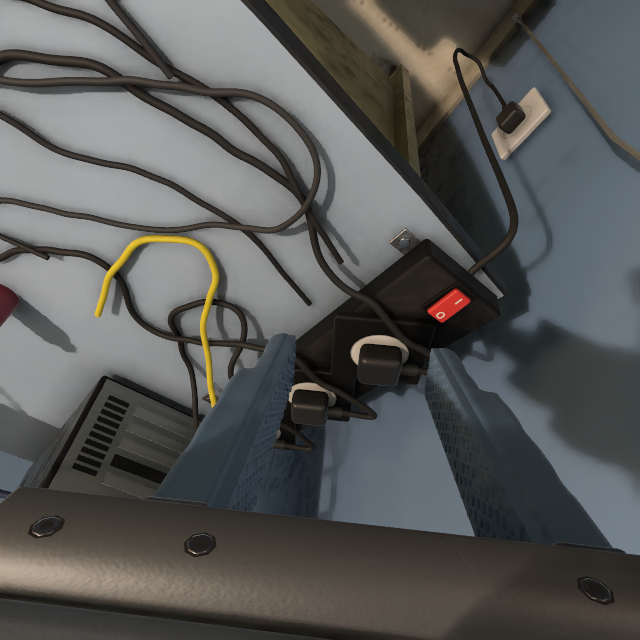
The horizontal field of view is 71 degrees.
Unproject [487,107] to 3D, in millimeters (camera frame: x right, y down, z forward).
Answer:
(295, -374, 782)

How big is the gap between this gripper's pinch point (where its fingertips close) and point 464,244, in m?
0.186

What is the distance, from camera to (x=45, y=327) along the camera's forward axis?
1.552 ft

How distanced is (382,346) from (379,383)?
33mm

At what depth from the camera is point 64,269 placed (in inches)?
16.09

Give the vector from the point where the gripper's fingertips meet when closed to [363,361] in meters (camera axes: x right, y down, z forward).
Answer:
(0.017, 0.013, 0.162)

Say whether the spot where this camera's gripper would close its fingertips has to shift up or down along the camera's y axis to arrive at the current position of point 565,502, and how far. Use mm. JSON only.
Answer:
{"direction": "down", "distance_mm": 20}

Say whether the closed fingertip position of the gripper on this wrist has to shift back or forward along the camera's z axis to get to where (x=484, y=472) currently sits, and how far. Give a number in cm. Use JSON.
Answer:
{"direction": "back", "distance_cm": 8.7}

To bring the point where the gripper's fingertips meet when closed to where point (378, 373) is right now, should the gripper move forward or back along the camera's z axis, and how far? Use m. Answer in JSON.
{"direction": "forward", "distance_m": 0.168}

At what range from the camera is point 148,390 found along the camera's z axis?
541 millimetres

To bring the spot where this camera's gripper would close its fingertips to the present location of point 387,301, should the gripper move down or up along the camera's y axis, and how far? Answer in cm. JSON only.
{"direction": "up", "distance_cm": 3.6}

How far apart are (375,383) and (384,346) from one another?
0.111 ft

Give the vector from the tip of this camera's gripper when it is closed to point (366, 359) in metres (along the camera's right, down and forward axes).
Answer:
(0.020, 0.012, 0.162)

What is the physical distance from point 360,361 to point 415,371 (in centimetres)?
4.8

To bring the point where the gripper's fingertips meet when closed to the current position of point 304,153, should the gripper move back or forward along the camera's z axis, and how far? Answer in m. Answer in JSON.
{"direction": "forward", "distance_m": 0.099}

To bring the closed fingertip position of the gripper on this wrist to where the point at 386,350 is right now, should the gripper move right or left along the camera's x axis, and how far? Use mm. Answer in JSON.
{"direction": "right", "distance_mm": 37}

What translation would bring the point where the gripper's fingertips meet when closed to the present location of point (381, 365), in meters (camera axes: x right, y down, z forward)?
(0.032, 0.017, 0.161)

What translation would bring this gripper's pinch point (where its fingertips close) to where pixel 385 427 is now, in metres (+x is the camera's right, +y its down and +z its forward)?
(0.075, 0.133, 0.429)

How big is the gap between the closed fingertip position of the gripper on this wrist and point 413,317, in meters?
0.176

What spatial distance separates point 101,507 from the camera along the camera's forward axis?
0.073 meters
